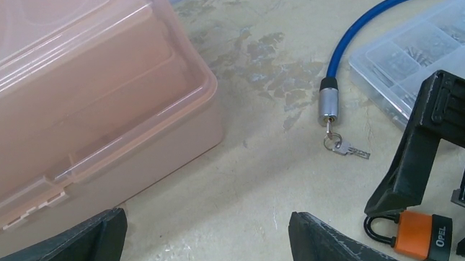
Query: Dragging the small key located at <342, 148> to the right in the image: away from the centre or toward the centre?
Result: away from the centre
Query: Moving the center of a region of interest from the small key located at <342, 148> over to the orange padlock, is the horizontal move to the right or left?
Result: right
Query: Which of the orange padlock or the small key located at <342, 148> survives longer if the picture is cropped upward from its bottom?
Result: the small key
